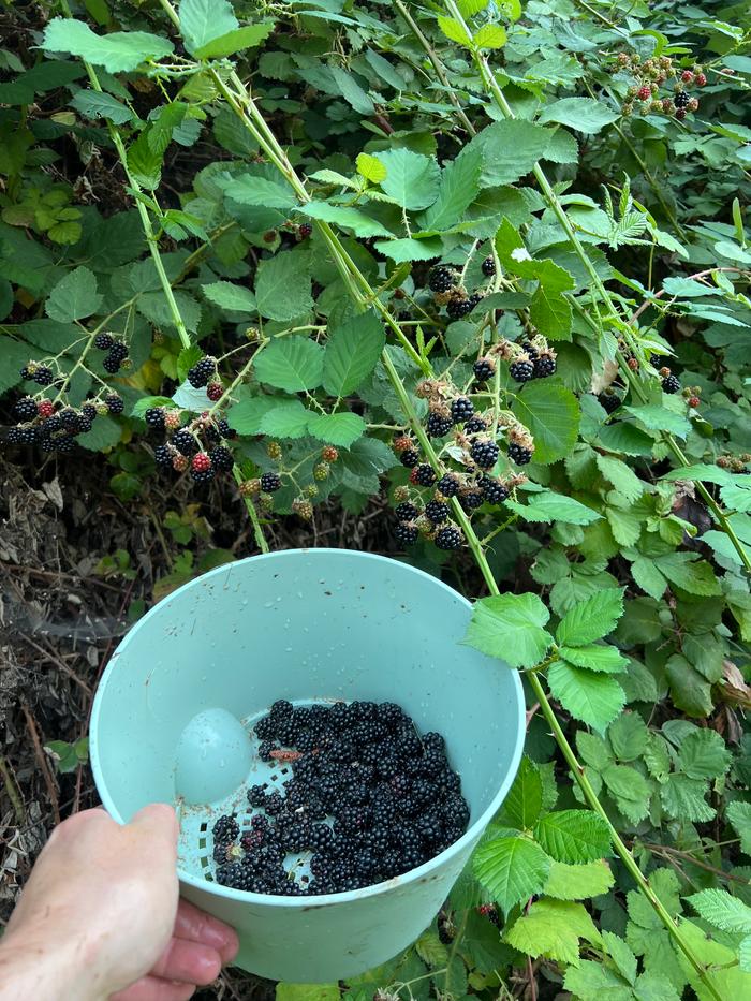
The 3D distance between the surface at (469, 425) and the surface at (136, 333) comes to 24.1 centimetres.
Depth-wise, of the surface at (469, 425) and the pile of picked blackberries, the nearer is the surface at (469, 425).
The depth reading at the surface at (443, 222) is 43.5 centimetres.
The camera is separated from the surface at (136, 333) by 58.4 centimetres.
